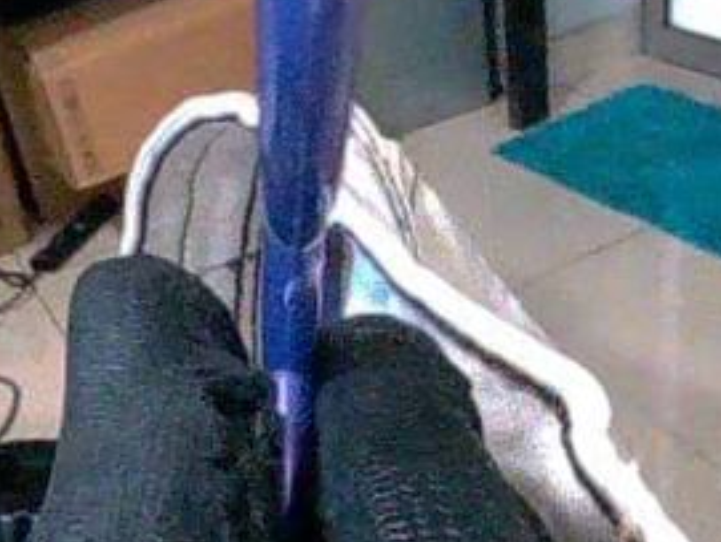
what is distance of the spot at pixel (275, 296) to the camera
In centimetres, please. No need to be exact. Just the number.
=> 8
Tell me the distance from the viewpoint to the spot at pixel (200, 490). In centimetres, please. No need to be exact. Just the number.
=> 6
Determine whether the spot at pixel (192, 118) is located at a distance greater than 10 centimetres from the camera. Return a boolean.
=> True
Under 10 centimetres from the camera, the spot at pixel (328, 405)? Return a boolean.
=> True
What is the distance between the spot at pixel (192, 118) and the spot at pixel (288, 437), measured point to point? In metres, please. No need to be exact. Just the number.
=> 0.09
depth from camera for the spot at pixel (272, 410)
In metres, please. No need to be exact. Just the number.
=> 0.07
